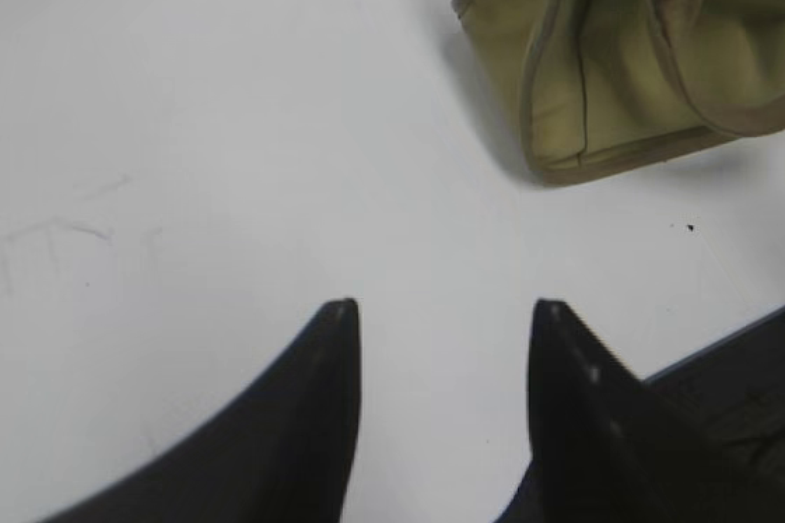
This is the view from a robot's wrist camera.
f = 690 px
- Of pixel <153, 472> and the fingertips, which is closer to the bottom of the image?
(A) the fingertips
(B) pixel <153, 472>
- (B) pixel <153, 472>
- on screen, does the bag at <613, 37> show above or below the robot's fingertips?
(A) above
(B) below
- (A) above
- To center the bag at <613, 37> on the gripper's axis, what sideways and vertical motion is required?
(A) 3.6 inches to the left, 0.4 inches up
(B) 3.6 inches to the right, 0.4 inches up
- (B) 3.6 inches to the right, 0.4 inches up
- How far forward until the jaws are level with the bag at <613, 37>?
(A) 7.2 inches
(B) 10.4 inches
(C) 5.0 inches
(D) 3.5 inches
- (B) 10.4 inches
